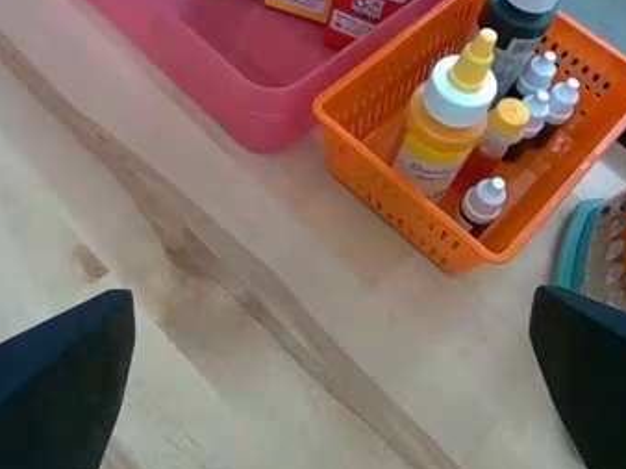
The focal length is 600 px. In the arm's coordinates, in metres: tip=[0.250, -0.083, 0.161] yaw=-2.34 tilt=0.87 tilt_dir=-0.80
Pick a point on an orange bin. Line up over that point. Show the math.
Orange bin: pixel (434, 240)
Spot straight below the gripper: (298, 456)
Gap right in the picture ≈ 0.063 m
Gap up in the picture ≈ 0.094 m
Picture right, in the arm's axes = (cos(yaw), sin(yaw)) = (cos(-2.34), sin(-2.34)) = (-0.696, -0.718)
Picture up, in the arm's axes = (-sin(yaw), cos(yaw)) = (0.718, -0.696)
Move = gap right * picture right + gap up * picture up = 0.063 * (-0.696, -0.718) + 0.094 * (0.718, -0.696) = (0.024, -0.111) m
New position = tip + move = (0.250, -0.083) + (0.024, -0.111) = (0.274, -0.194) m
Length of the move = sqrt(0.024^2 + (-0.111)^2) = 0.114 m
Lined up already (within 0.02 m)? 0.114 >= 0.02, so no
